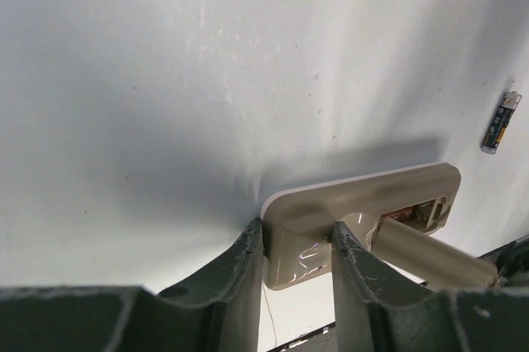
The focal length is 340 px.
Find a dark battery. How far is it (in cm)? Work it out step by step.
Position in the image: (510, 100)
Endpoints: (486, 151), (514, 91)
Span in the image = √((514 - 486)² + (151 - 91)²) = 66 px
Actual span ≈ 4.2 cm
Distance = focal length · actual span / span in the image = 340 · 4.2 / 66 = 21.6 cm
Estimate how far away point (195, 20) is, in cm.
9.6
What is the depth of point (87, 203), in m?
0.105
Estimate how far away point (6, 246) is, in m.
0.098
